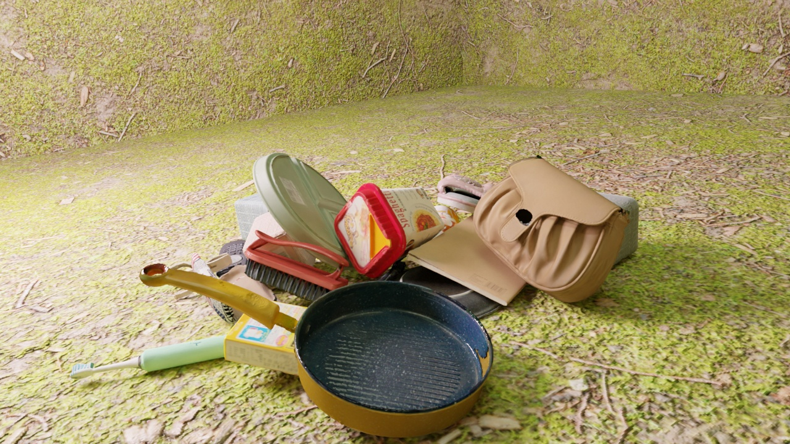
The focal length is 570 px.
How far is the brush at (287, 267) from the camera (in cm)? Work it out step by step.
Opposite edges: (246, 247), (347, 284)
Actual span across the line of sight: about 14.7 cm
Span in the image = sqrt((347 - 246)^2 + (284 - 247)^2) = 108 px
Distance = focal length * actual span / span in the image = 570 * 14.7 / 108 = 77.6 cm
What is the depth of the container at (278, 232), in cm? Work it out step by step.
Opposite edges: (243, 247), (316, 259)
Actual span across the line of sight: about 11.3 cm
Span in the image = sqrt((316 - 243)^2 + (259 - 247)^2) = 74 px
Distance = focal length * actual span / span in the image = 570 * 11.3 / 74 = 87.0 cm
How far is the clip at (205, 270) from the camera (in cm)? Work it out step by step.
Opposite edges: (174, 294), (233, 260)
Actual span across the line of sight: about 10.2 cm
Span in the image = sqrt((233 - 174)^2 + (294 - 260)^2) = 68 px
Distance = focal length * actual span / span in the image = 570 * 10.2 / 68 = 85.5 cm
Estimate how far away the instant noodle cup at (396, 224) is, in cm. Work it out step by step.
Opposite edges: (344, 249), (424, 190)
Actual span across the line of sight: about 14.7 cm
Span in the image = sqrt((424 - 344)^2 + (249 - 190)^2) = 99 px
Distance = focal length * actual span / span in the image = 570 * 14.7 / 99 = 84.6 cm
